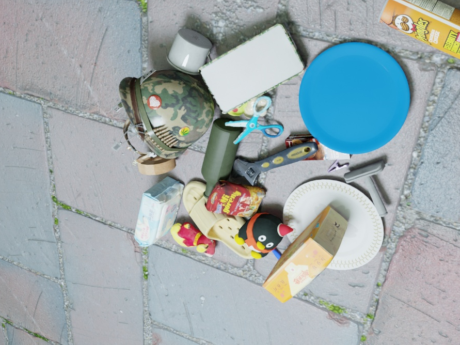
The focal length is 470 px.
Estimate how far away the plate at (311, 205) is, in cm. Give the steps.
Edges: (283, 220), (382, 221)
Real span ≈ 23.4 cm
Span in the image = √((382 - 283)² + (221 - 220)²) = 99 px
Distance from the camera = focal length · real span / span in the image = 470 · 23.4 / 99 = 111.1 cm
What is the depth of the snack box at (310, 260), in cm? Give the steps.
Edges: (343, 217), (270, 293)
Real span ≈ 23.9 cm
Span in the image = √((343 - 270)² + (293 - 217)²) = 105 px
Distance from the camera = focal length · real span / span in the image = 470 · 23.9 / 105 = 107.0 cm
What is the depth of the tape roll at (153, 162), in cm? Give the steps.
Edges: (136, 163), (175, 163)
Real span ≈ 9.9 cm
Span in the image = 175 - 136 = 39 px
Distance from the camera = focal length · real span / span in the image = 470 · 9.9 / 39 = 119.3 cm
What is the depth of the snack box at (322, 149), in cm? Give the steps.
Edges: (285, 139), (351, 157)
Real span ≈ 14.9 cm
Span in the image = √((351 - 285)² + (157 - 139)²) = 68 px
Distance from the camera = focal length · real span / span in the image = 470 · 14.9 / 68 = 103.0 cm
